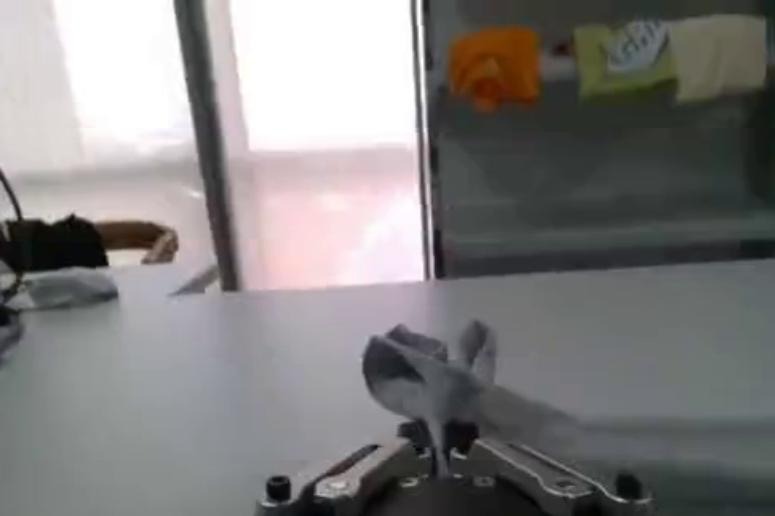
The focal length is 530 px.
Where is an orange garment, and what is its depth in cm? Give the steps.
Position in the image: (492, 56)
Edges: (449, 68), (539, 68)
Size in pixels = 539 - 449 = 90 px
Actual size: about 17.8 cm
Depth = focal length * actual size / size in pixels = 530 * 17.8 / 90 = 104.8 cm
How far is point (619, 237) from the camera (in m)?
1.131
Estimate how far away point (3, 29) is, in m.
1.644
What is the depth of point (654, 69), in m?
1.042
